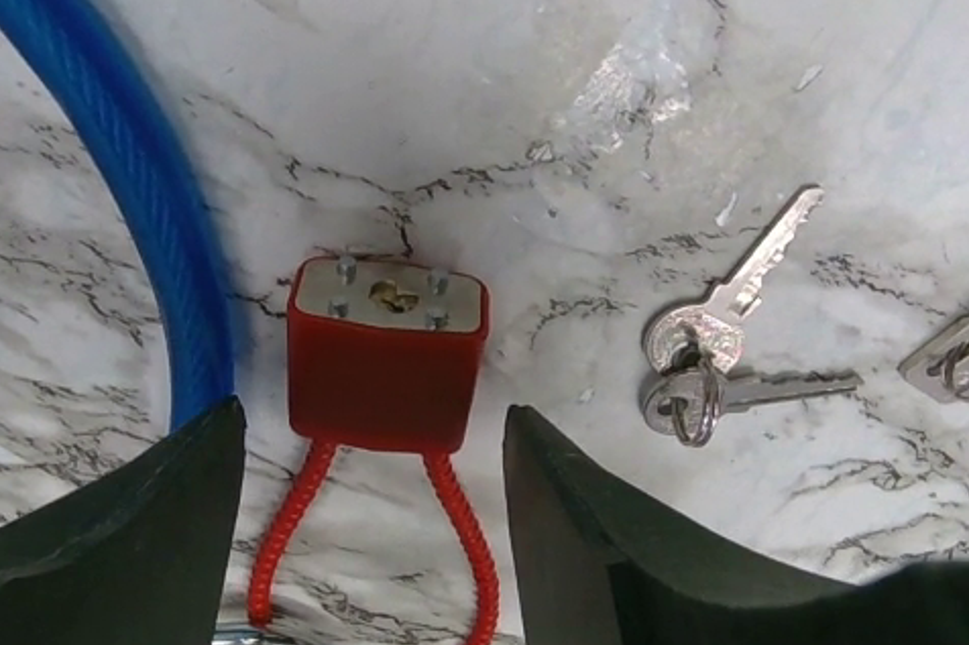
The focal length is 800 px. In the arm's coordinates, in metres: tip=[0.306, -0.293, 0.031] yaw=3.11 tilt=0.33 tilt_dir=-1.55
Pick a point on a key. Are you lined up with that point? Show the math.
Key: pixel (709, 326)
Spot straight below the gripper: (374, 427)
Gap right in the picture ≈ 0.065 m
Gap up in the picture ≈ 0.012 m
Picture right, in the arm's axes = (cos(yaw), sin(yaw)) = (cos(3.11), sin(3.11)) = (-1.000, 0.032)
Picture up, in the arm's axes = (-sin(yaw), cos(yaw)) = (-0.032, -1.000)
Move = gap right * picture right + gap up * picture up = 0.065 * (-1.000, 0.032) + 0.012 * (-0.032, -1.000) = (-0.065, -0.010) m
Goal = tip + move = (0.306, -0.293) + (-0.065, -0.010) = (0.241, -0.303) m
Length of the move = sqrt((-0.065)^2 + (-0.010)^2) = 0.066 m
Lined up (within 0.02 m)? 0.066 >= 0.02, so no
